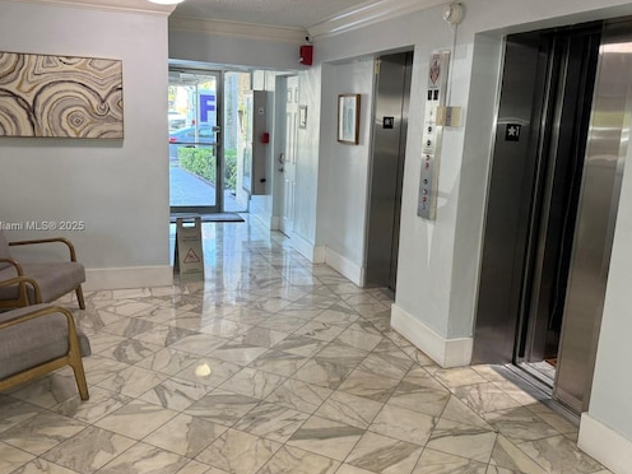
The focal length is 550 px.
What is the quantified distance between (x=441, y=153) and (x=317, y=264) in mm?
2682

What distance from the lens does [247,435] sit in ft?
9.38

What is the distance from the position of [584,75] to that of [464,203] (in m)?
1.05

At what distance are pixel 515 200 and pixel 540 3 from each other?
4.09ft

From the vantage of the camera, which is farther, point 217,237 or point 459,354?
point 217,237

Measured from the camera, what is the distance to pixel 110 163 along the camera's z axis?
15.6 ft

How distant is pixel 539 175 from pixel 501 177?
0.26 metres

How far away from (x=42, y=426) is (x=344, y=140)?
144 inches

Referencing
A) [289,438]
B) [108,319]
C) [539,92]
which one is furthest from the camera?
[108,319]

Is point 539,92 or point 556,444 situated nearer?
point 556,444

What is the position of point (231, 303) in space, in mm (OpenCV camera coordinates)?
(-723, 572, 4748)

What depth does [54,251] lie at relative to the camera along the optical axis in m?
4.73

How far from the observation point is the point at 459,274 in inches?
141

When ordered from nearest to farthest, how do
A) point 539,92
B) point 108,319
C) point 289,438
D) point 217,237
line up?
point 289,438 → point 539,92 → point 108,319 → point 217,237

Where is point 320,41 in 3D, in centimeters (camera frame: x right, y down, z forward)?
(5, -202, 566)

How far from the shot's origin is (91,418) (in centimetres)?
298

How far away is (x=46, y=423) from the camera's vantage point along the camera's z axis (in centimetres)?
292

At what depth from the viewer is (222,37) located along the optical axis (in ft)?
18.3

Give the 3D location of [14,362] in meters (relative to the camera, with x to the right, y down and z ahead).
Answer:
(-1.52, 0.63, 2.84)

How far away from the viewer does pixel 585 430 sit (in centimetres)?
279

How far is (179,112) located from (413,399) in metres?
6.31

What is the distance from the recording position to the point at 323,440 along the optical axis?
2.84 meters

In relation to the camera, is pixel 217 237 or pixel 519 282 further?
pixel 217 237
